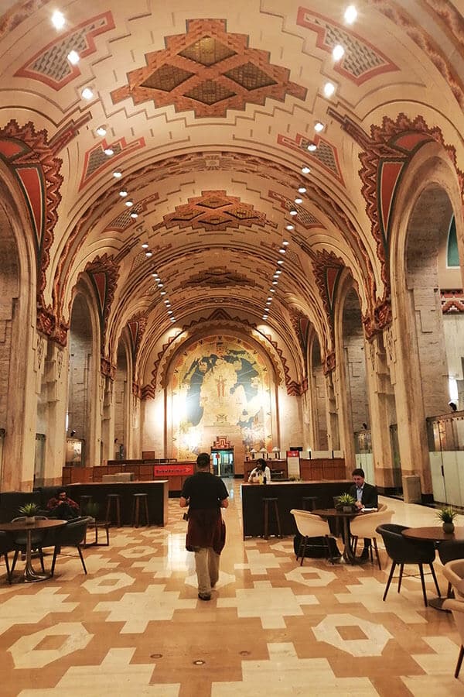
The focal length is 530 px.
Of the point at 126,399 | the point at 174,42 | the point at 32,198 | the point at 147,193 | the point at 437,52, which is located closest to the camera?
the point at 437,52

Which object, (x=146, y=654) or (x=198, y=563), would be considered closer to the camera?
(x=146, y=654)

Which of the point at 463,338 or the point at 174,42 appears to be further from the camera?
the point at 463,338

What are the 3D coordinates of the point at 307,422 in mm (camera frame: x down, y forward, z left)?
(3718, 26484, -3796)

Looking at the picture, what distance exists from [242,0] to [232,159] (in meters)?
5.18

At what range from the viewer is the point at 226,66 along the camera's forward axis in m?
9.98

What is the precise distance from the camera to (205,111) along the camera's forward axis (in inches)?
448

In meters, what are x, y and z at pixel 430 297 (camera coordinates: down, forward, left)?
(-1.14, 11.82, -4.46)

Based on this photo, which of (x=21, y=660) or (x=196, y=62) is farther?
(x=196, y=62)

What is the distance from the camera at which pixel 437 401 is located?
11.5 metres

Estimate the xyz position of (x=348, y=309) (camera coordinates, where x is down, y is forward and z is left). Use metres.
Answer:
(-1.33, 17.94, -3.97)

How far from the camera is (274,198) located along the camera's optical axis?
1527 centimetres

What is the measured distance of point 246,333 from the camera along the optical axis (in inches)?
1173

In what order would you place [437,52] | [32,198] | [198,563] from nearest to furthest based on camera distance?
[198,563] → [437,52] → [32,198]

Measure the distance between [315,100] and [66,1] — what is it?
477cm

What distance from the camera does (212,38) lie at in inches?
361

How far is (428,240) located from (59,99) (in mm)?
8078

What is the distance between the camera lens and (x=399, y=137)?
9.80m

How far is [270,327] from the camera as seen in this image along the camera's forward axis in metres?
28.9

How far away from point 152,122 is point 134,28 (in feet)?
9.37

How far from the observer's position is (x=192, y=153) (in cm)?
1291

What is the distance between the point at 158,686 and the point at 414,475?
30.4ft

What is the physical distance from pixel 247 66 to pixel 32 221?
5461 millimetres
